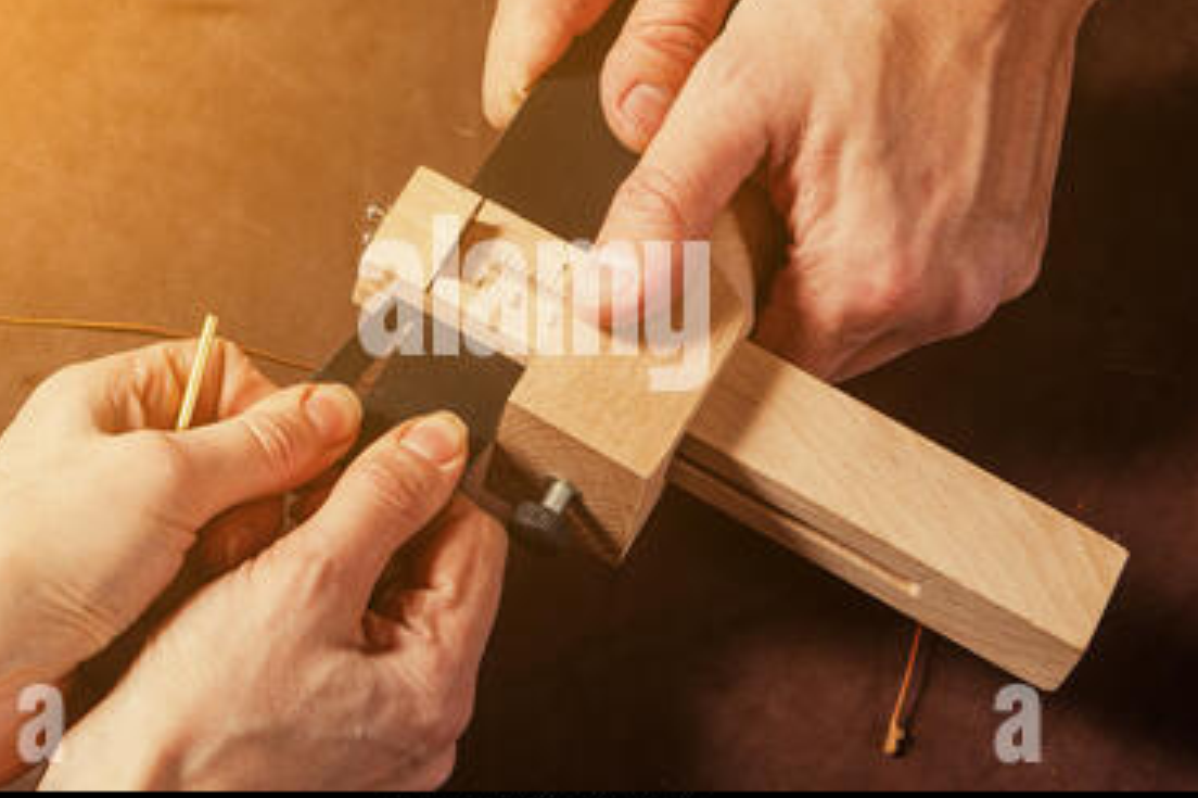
The range from the camera to the surface at (952, 399) is 17.7 inches.
The image puts the light wood block at a depth of 14.2 inches.
The camera is separated from the surface at (812, 438) by 14.3 inches.
The estimated depth of the surface at (629, 76) from the camera is 16.0 inches.
The surface at (574, 60) sits 17.0 inches from the camera.
Going straight from the light wood block at (789, 473) to the surface at (812, 438) covers 0.4 inches.
